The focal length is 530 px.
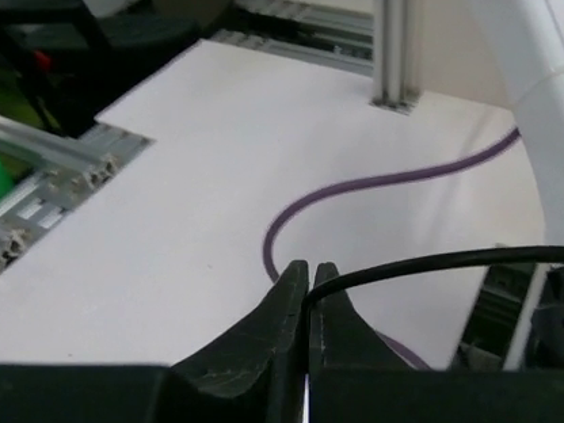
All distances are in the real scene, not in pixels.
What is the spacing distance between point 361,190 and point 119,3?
2204 millimetres

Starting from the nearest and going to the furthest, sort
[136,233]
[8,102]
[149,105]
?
[136,233] → [149,105] → [8,102]

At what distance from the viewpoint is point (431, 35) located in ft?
1.816

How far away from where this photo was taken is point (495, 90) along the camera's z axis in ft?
1.829

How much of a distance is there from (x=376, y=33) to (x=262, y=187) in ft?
0.662

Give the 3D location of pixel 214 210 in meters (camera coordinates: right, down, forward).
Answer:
(-0.063, -0.001, 0.515)

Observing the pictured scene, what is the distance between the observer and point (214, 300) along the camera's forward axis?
0.441m

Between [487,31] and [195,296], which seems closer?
[487,31]

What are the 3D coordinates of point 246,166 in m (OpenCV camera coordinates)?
(-0.036, -0.047, 0.554)

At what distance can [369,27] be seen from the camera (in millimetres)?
750

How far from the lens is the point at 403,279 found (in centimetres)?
43.0

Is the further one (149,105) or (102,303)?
(149,105)

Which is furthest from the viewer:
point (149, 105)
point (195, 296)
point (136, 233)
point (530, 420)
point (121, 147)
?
point (149, 105)

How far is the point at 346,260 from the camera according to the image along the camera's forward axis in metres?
0.452

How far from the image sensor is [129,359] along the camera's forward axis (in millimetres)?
412

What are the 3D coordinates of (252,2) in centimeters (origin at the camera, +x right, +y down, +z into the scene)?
(-4.6, -33.4, 85.1)

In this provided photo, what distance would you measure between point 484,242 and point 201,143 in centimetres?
31.7

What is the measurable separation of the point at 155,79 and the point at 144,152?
0.152m

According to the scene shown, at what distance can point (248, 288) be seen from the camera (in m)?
0.121

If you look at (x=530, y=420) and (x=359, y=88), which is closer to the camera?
(x=530, y=420)

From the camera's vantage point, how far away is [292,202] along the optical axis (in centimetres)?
50.8

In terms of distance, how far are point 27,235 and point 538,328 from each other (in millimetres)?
445

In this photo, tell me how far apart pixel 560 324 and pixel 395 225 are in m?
0.209
